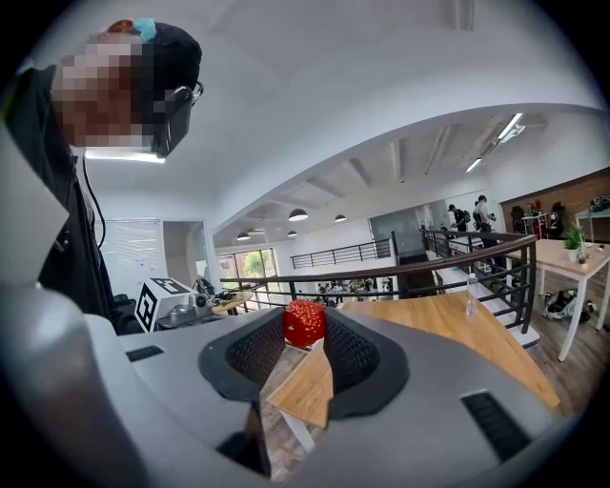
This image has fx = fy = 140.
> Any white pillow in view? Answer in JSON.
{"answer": false}
> Tell which is farther away: the strawberry or the surface at <367, 321>. Answer in JSON.
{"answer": "strawberry"}
